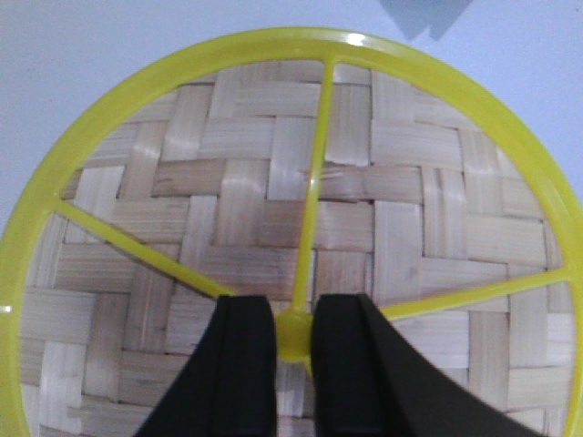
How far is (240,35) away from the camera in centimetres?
17.6

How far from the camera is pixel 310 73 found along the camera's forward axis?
0.18 m

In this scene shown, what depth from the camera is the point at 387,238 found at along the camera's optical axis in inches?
6.10

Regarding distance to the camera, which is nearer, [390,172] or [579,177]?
[390,172]

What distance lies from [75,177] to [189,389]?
12.1 centimetres

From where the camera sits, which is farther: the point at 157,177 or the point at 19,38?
the point at 19,38

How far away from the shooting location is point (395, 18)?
1.200 ft

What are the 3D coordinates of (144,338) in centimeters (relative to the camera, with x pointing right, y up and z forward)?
(-4.8, -4.4, 15.1)

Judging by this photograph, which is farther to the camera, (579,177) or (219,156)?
(579,177)

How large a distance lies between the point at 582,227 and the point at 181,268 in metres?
0.14

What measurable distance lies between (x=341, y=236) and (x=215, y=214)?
1.76 inches

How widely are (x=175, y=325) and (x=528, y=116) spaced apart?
0.31 m

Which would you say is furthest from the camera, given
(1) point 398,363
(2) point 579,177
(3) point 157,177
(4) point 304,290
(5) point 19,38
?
(5) point 19,38

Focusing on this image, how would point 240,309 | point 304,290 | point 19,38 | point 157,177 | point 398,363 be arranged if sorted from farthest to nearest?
point 19,38 > point 157,177 > point 304,290 > point 240,309 > point 398,363

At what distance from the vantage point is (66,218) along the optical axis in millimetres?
169

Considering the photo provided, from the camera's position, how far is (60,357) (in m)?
0.16

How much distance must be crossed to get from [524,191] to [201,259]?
0.12 meters

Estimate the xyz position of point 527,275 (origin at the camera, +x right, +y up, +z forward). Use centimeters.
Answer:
(8.3, -2.3, 15.7)

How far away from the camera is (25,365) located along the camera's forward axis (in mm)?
158

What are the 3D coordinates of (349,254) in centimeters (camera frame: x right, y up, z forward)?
(2.1, -1.6, 15.2)

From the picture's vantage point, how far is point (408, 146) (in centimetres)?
16.8

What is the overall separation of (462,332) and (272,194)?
0.255ft

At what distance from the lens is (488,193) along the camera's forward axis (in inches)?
6.51
